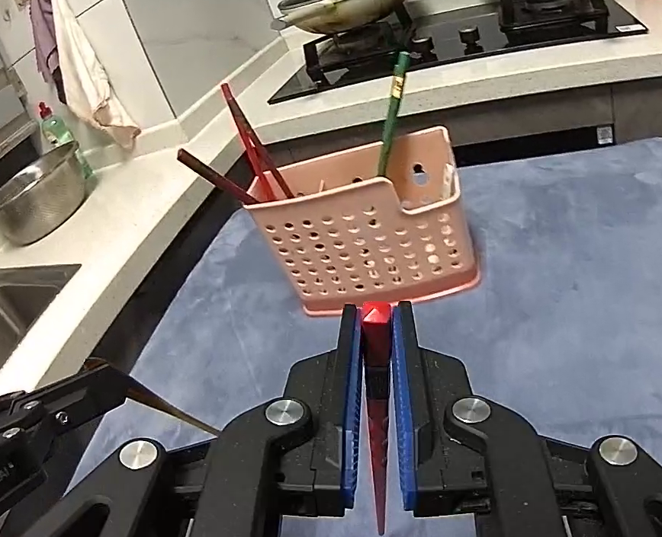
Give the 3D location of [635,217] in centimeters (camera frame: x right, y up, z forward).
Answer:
(31.3, 4.4, 41.4)

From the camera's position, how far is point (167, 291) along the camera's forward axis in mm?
702

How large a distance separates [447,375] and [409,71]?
31.95 inches

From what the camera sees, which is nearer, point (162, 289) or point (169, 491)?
point (169, 491)

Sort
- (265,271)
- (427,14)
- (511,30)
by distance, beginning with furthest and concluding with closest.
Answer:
(427,14) > (511,30) > (265,271)

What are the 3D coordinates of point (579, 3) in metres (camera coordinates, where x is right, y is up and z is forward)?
(0.512, 0.542, 0.769)

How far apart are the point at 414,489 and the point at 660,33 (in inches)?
34.40

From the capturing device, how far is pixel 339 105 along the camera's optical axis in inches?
31.23

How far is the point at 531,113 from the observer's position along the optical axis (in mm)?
700

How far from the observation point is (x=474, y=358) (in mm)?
385

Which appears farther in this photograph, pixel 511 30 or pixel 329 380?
pixel 511 30

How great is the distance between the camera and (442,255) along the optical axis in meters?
0.422

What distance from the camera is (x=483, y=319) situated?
411 millimetres

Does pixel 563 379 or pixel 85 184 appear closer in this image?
pixel 563 379

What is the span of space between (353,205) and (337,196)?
0.61 inches

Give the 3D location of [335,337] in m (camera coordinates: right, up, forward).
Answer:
(0.004, -0.068, 0.466)

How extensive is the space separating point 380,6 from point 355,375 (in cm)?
95.6

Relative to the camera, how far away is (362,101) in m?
0.769

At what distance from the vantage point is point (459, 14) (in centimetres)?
100.4

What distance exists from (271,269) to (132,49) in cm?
59.7

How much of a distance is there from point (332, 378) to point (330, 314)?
0.395 m

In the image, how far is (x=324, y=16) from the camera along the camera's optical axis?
0.863 meters

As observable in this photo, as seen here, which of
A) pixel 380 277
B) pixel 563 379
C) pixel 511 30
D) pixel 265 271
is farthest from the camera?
pixel 511 30
